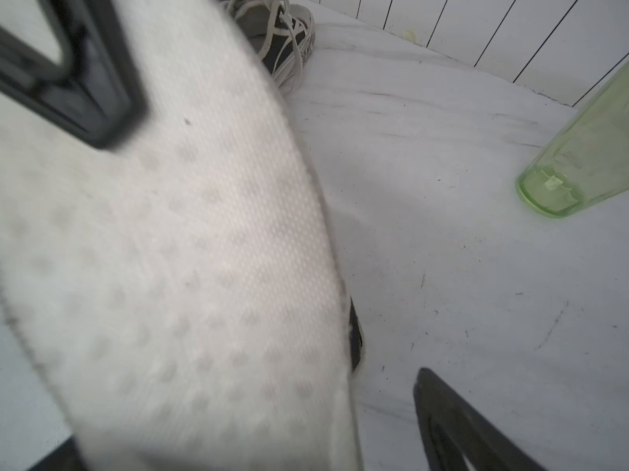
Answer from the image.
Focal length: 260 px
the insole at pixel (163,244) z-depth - 2.2 inches
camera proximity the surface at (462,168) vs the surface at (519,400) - the surface at (519,400)
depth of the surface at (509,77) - 16.4 inches
